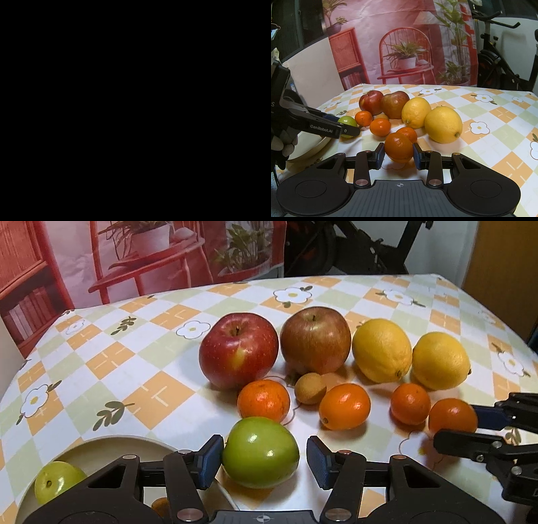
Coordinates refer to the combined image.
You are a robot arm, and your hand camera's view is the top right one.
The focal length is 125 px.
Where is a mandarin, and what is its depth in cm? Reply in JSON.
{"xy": [398, 147], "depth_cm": 12.7}
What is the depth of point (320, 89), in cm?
110.0
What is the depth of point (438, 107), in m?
0.186
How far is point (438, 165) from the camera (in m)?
0.075
